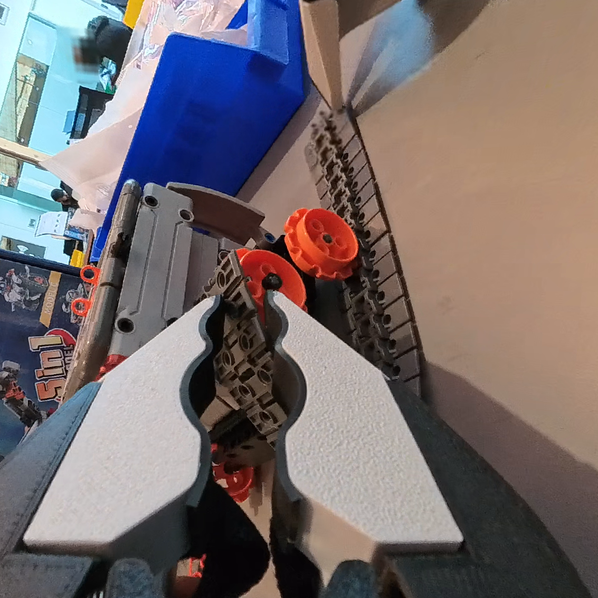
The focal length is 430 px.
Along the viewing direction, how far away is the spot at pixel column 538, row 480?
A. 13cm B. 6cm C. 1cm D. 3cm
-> A.
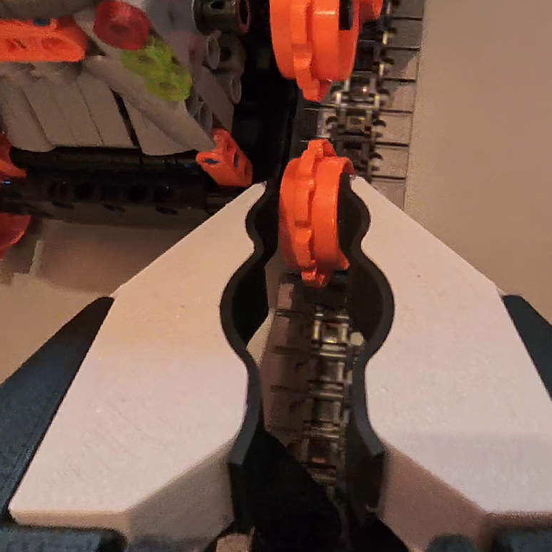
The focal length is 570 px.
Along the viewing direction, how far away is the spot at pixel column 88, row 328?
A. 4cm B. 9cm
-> B.
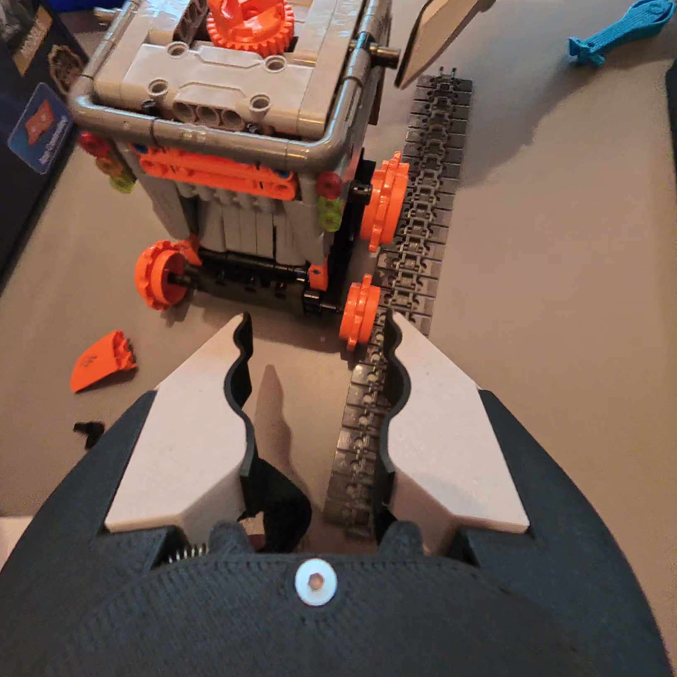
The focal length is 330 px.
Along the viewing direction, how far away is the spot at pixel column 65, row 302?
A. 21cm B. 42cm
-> A.
